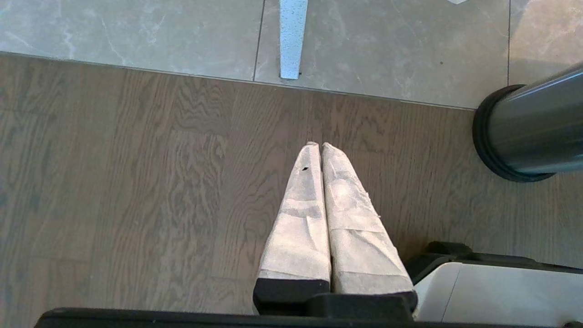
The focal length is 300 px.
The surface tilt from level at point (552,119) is 90 deg.
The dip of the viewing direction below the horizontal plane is 83 deg.
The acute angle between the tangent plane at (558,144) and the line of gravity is 0 deg.
